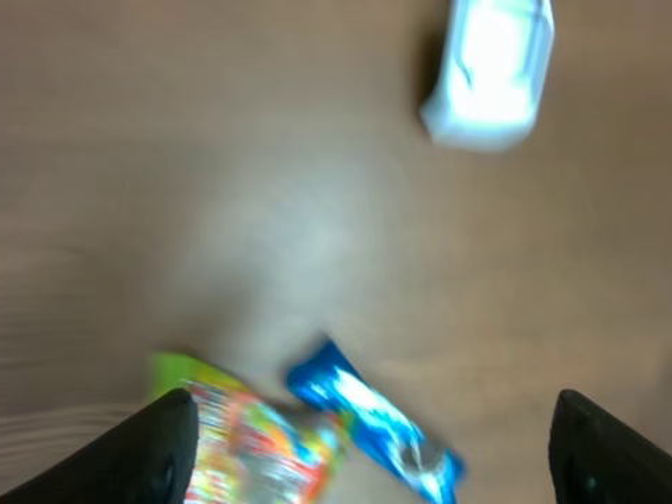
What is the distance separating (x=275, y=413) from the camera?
1.269 ft

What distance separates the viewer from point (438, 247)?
0.44m

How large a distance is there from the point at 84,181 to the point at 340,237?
21.2cm

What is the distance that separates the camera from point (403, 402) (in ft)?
1.40

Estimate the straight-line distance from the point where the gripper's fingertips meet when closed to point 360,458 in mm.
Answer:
358

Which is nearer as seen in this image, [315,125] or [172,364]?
[172,364]

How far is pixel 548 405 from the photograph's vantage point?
465 millimetres

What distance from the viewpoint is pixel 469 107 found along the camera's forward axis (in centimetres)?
39.7

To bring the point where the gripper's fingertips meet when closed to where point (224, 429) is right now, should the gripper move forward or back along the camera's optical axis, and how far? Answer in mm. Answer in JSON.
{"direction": "forward", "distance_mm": 264}

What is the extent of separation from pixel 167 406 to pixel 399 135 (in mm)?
388

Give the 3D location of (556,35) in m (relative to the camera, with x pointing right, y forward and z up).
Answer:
(0.243, 0.482, 0.238)

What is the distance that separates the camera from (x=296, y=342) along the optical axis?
15.95 inches

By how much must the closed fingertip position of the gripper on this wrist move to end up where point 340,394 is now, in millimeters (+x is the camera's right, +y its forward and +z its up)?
(-1, 282, -84)

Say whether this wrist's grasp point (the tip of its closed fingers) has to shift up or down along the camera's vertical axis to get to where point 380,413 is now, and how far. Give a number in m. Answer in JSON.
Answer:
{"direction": "down", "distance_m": 0.103}

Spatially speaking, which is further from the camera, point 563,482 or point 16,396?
point 16,396

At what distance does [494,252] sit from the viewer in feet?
1.49

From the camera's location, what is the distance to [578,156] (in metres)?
0.48

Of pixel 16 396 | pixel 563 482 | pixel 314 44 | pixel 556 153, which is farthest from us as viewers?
pixel 556 153

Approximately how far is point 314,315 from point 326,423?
0.09 metres

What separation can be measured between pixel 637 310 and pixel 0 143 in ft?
2.08

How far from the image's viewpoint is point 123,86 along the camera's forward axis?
0.38 m

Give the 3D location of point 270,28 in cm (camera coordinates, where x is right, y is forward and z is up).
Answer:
(-5.7, 40.8, 19.9)

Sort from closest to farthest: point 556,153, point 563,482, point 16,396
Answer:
point 563,482 < point 16,396 < point 556,153

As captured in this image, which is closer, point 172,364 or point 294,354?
point 172,364

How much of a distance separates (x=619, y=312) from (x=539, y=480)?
20.5cm

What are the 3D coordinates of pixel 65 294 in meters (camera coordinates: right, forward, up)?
(-0.209, 0.364, -0.033)

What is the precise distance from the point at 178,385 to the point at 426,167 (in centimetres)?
29.4
